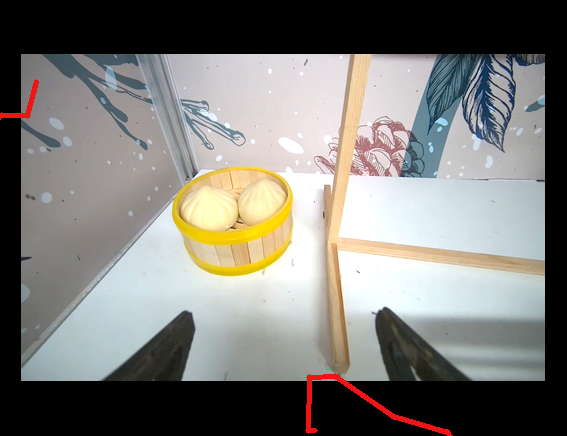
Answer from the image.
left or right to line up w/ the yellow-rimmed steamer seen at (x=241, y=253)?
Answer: Left!
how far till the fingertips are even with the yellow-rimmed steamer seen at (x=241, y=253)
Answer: Roughly 11.1 cm.
